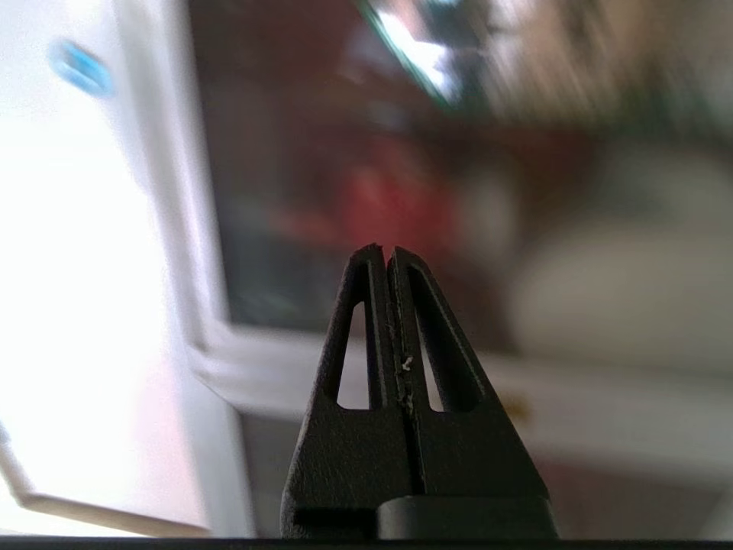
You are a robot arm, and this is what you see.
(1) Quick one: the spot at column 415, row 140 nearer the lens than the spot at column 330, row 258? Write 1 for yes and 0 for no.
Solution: 1
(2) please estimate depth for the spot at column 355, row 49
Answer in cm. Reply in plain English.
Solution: The depth at the spot at column 355, row 49 is 36.0cm.
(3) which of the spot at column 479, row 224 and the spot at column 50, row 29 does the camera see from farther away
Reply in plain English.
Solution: Of the spot at column 479, row 224 and the spot at column 50, row 29, the camera is farther from the spot at column 50, row 29.
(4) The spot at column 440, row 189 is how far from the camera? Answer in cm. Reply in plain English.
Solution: Relative to the camera, the spot at column 440, row 189 sits at a depth of 40.9cm.
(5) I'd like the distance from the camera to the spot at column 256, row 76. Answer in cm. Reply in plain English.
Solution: From where the picture was taken, the spot at column 256, row 76 is about 37.8cm away.
